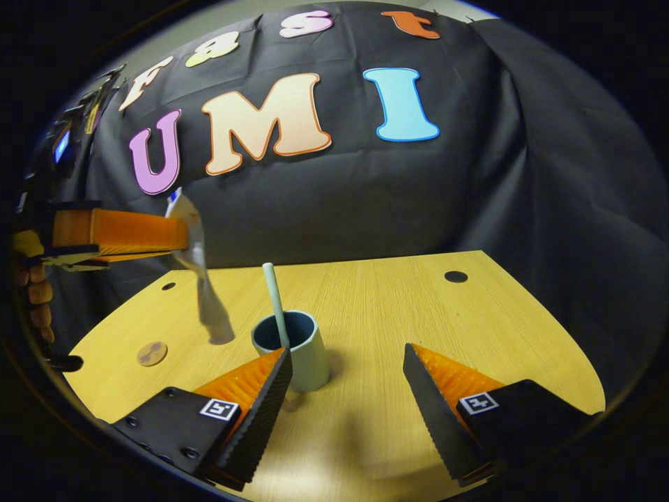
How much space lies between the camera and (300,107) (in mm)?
466

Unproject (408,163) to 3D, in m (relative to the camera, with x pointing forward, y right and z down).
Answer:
(0.507, 0.186, -0.255)

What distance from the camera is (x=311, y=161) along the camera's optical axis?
52.8 centimetres

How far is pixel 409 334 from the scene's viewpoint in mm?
296

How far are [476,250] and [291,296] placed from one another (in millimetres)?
523

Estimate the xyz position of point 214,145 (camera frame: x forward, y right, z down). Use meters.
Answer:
(0.506, -0.347, -0.345)

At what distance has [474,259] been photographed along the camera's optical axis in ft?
1.630

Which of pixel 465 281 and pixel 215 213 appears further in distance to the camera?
pixel 215 213

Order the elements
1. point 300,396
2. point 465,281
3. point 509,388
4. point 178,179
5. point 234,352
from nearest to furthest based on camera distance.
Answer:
1. point 509,388
2. point 300,396
3. point 234,352
4. point 465,281
5. point 178,179

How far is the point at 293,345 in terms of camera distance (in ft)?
0.841

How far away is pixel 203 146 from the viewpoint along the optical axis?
509mm

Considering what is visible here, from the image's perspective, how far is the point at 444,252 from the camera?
598 millimetres

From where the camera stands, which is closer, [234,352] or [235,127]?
[234,352]

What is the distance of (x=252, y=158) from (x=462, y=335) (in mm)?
647

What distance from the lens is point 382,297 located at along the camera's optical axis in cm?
40.8

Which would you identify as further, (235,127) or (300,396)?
(235,127)

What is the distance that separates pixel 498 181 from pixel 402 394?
656 millimetres

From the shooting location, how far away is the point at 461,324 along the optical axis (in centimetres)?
28.8

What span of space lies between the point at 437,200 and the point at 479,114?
34.7 centimetres

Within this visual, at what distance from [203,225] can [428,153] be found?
701 millimetres

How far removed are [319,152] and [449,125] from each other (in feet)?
1.179

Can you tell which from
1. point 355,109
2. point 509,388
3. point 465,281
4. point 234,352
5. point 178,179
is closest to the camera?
point 509,388

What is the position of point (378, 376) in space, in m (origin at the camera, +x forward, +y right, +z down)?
(0.232, 0.052, 0.176)
